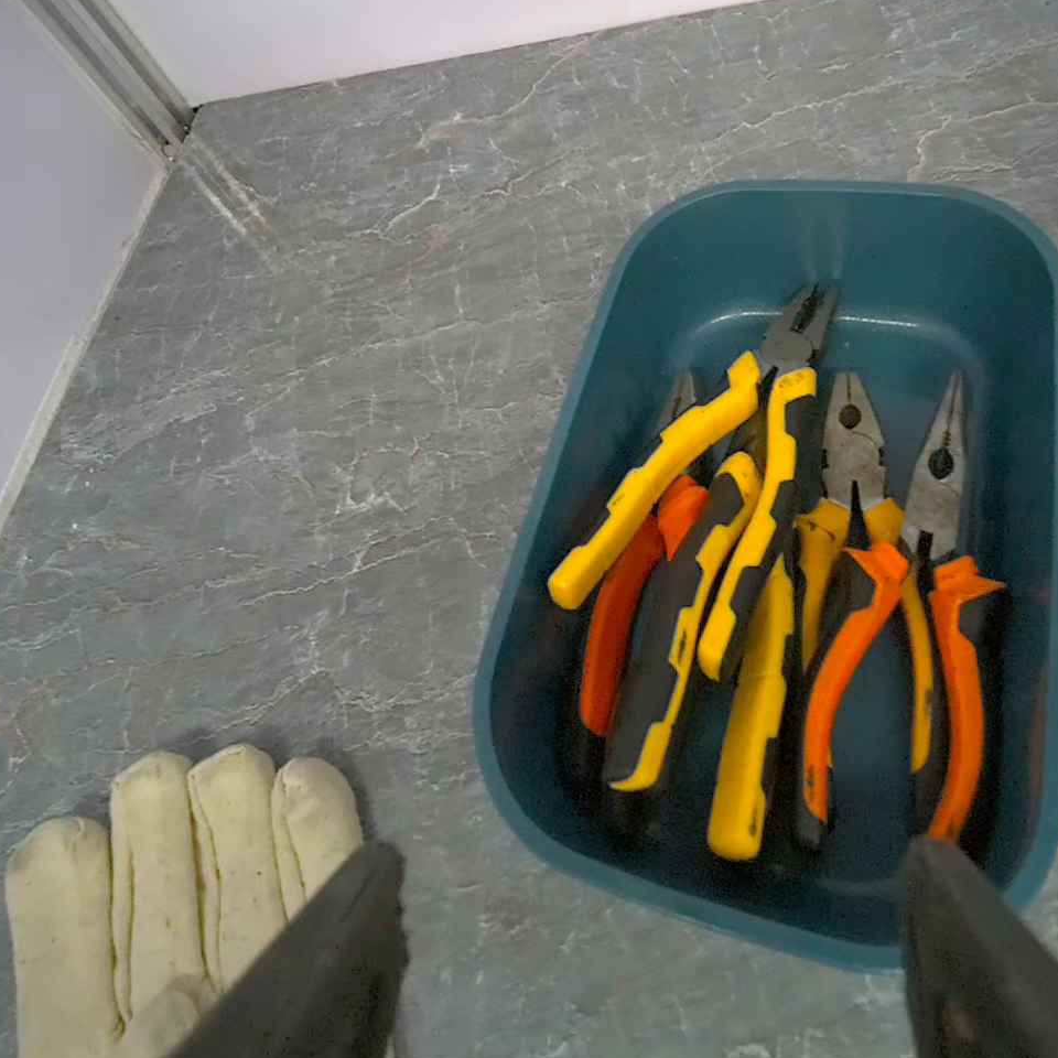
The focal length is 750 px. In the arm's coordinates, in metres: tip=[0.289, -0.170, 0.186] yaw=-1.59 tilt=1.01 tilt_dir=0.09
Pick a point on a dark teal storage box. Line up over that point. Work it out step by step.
Dark teal storage box: at (945, 272)
Spot straight below the gripper: (712, 908)
Gap right in the image ≈ 0.105 m
Gap up in the image ≈ 0.212 m
Image right, in the arm's axes = (cos(yaw), sin(yaw)) = (cos(-1.59), sin(-1.59)) = (-0.019, -1.000)
Image up, in the arm's axes = (-sin(yaw), cos(yaw)) = (1.000, -0.019)
Move = gap right · image right + gap up · image up = 0.105 · (-0.019, -1.000) + 0.212 · (1.000, -0.019) = (0.210, -0.109) m
New position = tip + move = (0.289, -0.170) + (0.210, -0.109) = (0.499, -0.279) m
Distance to move = √(0.210² + (-0.109)²) = 0.237 m
Lined up before the move (within 0.02 m)? 0.237 ≥ 0.02, so no
